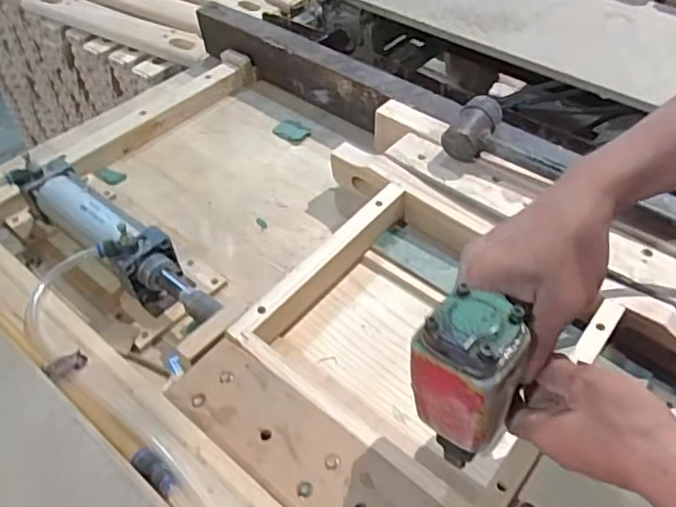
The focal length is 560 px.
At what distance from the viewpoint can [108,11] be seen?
1.140 meters

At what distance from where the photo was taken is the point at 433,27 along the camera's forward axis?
2.664ft

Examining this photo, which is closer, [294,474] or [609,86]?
[294,474]

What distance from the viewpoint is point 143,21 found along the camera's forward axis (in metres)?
1.121

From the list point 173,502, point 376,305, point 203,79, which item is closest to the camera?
point 173,502

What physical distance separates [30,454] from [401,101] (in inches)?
23.26

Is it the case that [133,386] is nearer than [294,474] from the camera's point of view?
No

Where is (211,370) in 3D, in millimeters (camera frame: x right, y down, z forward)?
(-115, 107, 514)

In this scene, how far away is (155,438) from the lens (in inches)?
17.70

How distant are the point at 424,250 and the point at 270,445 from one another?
30.0 cm

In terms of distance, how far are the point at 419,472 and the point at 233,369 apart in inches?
7.41

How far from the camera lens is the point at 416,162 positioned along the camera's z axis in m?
0.689

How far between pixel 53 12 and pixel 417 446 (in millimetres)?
1133

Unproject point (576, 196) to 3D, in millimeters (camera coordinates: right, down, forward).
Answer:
(155, -37, 357)

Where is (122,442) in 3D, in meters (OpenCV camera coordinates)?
(-0.167, 0.147, 0.439)

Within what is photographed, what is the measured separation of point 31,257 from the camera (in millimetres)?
696

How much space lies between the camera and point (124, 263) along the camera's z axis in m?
0.593

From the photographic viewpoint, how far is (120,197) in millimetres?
761

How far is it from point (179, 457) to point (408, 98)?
54.3cm

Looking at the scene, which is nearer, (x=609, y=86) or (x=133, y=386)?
(x=133, y=386)

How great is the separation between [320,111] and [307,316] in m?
0.400

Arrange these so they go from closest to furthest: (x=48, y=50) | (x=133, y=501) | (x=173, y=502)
1. (x=133, y=501)
2. (x=173, y=502)
3. (x=48, y=50)

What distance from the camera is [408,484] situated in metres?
0.441
